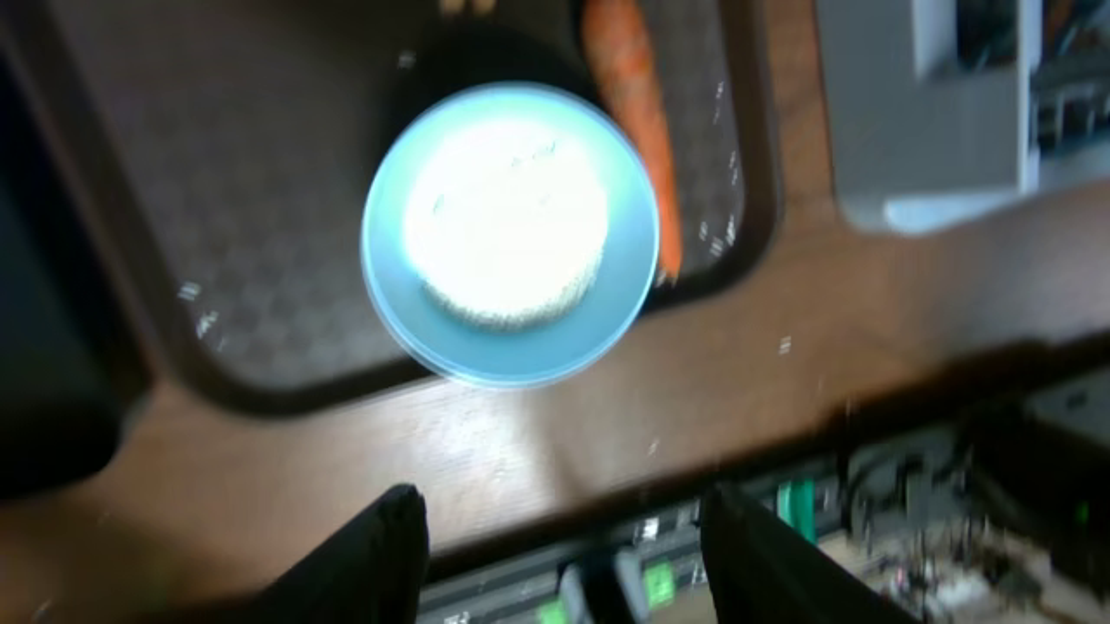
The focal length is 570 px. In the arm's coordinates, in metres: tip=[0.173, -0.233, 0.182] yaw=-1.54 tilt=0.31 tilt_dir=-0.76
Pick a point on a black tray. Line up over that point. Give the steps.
Black tray: at (226, 106)
Where the gripper would land: (473, 294)
Gap right in the image: about -0.100 m
Gap up in the image: about 0.082 m
Image right, in the arm's axes = (cos(yaw), sin(yaw)) = (cos(-1.54), sin(-1.54)) = (0.031, -1.000)
Image up, in the arm's axes = (-sin(yaw), cos(yaw)) = (1.000, 0.031)
Move = gap right * image right + gap up * image up = -0.100 * (0.031, -1.000) + 0.082 * (1.000, 0.031) = (0.079, 0.103) m
New position = tip + move = (0.173, -0.233) + (0.079, 0.103) = (0.252, -0.130) m
Length of the move = sqrt(0.079^2 + 0.103^2) = 0.130 m
Lined up already (within 0.02 m)? 0.130 >= 0.02, so no
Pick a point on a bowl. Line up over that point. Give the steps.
Bowl: at (526, 357)
Where the gripper would land: (473, 294)
Gap right in the image: about 0.022 m
Gap up in the image: about -0.026 m
Image right, in the arm's axes = (cos(yaw), sin(yaw)) = (cos(-1.54), sin(-1.54)) = (0.031, -1.000)
Image up, in the arm's axes = (-sin(yaw), cos(yaw)) = (1.000, 0.031)
Move = gap right * image right + gap up * image up = 0.022 * (0.031, -1.000) + (-0.026) * (1.000, 0.031) = (-0.025, -0.023) m
New position = tip + move = (0.173, -0.233) + (-0.025, -0.023) = (0.148, -0.256) m
Length of the move = sqrt((-0.025)^2 + (-0.023)^2) = 0.034 m
Lined up already (within 0.02 m)? 0.034 >= 0.02, so no
